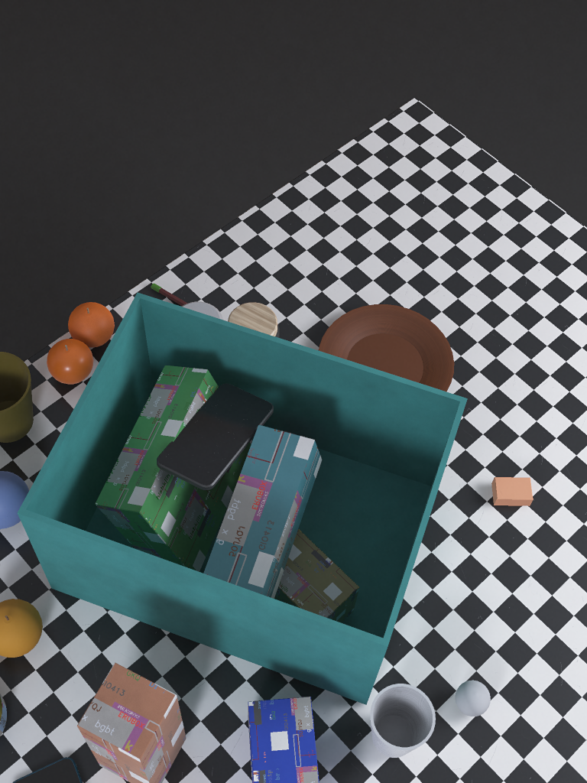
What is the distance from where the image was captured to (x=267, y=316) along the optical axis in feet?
4.427

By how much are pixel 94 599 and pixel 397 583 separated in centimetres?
36.4

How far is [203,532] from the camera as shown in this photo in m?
1.272

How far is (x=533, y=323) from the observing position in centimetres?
150.7

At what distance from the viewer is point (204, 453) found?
1187mm

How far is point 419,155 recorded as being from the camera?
1.663 meters

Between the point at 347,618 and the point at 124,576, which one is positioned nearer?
the point at 124,576

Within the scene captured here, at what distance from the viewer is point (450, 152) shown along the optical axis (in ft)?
5.474

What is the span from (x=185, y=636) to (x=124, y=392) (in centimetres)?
30.1

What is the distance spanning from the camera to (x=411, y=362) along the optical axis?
1.460 m

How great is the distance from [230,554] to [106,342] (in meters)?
0.436

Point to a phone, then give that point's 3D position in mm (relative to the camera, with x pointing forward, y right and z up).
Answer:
[215, 436], at (1206, -89, -52)

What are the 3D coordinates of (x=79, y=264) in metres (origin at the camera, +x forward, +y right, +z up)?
(2.365, -0.476, 0.282)

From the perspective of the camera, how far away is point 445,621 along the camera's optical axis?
4.192 ft

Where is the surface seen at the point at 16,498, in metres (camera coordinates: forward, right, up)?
(1.276, -0.333, -0.128)

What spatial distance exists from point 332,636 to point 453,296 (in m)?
0.627

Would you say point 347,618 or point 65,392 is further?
point 65,392
